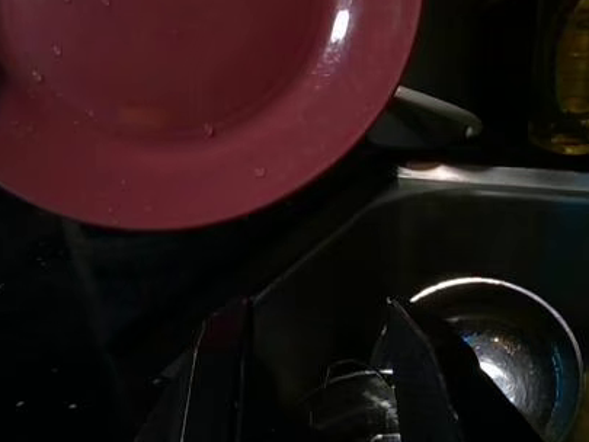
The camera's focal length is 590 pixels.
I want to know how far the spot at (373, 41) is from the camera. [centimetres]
approximately 24.3 cm
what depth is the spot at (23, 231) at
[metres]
approximately 0.483 m
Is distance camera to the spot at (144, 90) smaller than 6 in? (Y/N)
N
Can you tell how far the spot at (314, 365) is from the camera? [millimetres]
approximately 458 mm
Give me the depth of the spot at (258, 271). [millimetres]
approximately 410 mm
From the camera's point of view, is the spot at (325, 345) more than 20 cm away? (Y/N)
Y
